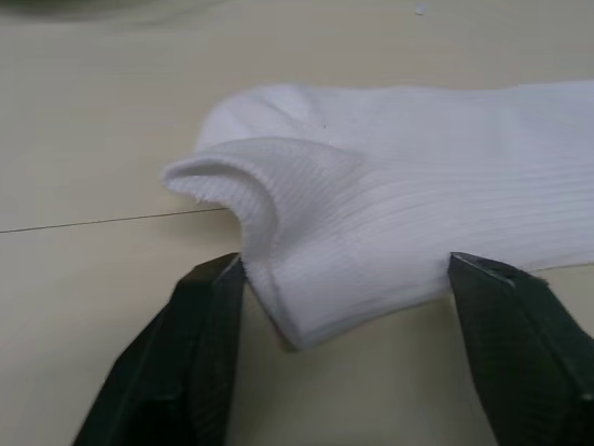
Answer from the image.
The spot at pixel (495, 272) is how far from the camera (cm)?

That's 8.0 centimeters.

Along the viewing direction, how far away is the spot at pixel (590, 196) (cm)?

The spot at pixel (590, 196) sits about 12.6 centimeters away.

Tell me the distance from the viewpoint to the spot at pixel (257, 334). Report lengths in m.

The camera is 0.096 meters from the spot at pixel (257, 334).

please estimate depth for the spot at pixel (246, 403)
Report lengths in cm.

I'd estimate 8.7 centimeters.

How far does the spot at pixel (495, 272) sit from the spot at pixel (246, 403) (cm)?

roughly 5.6 centimeters

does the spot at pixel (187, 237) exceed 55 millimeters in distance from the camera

yes

